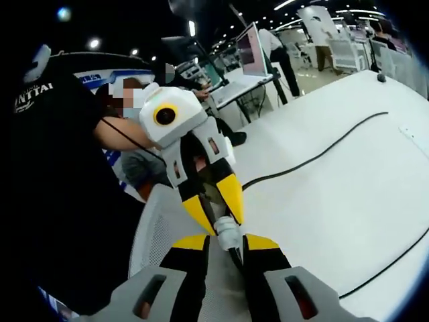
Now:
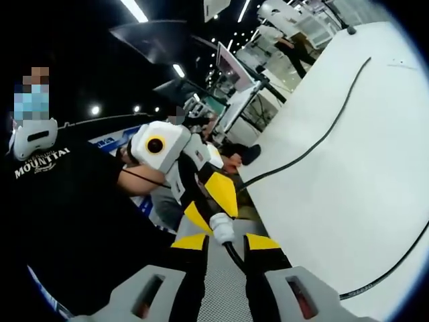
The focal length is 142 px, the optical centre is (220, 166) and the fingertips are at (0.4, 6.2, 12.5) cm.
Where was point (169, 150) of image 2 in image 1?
[178, 126]
